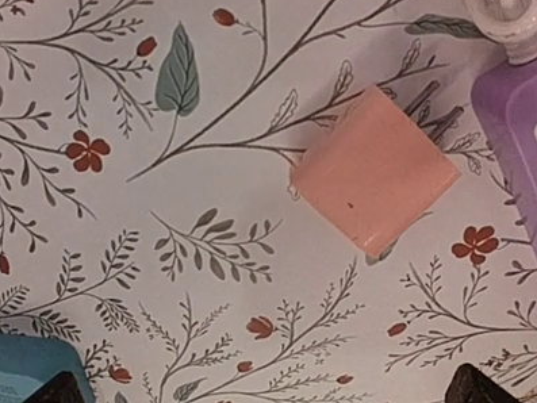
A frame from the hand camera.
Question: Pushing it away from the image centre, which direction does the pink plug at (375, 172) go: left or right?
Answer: right

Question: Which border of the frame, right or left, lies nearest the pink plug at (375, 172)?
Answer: right

